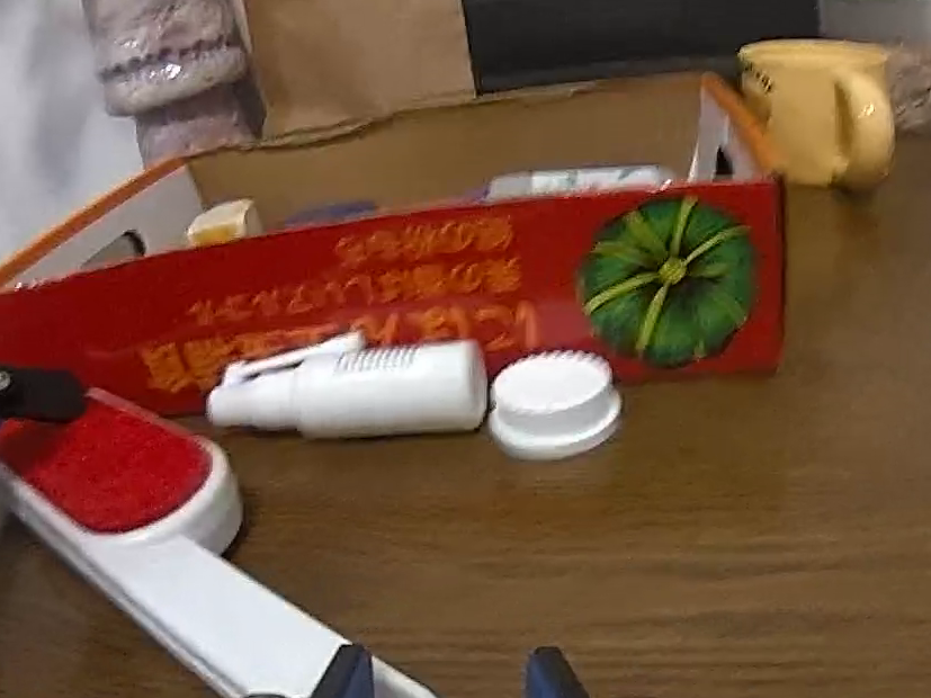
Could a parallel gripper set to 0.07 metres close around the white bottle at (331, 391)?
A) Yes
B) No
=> A)
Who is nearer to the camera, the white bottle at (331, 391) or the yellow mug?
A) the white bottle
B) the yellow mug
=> A)
